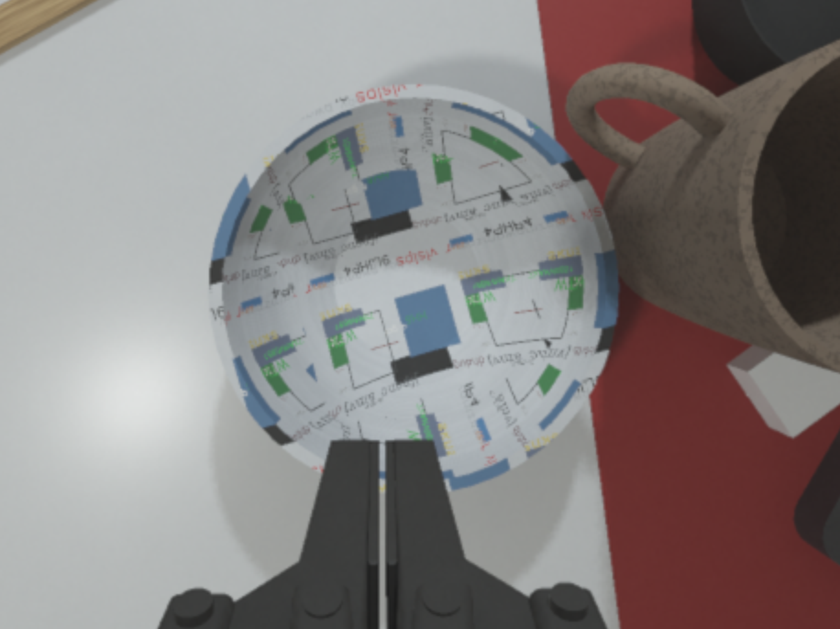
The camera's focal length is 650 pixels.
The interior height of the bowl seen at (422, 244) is 4.7 centimeters.
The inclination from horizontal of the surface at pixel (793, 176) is 85 degrees.
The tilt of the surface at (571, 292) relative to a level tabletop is 58 degrees.
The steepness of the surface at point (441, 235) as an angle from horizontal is 0 degrees.
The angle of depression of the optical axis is 82 degrees.
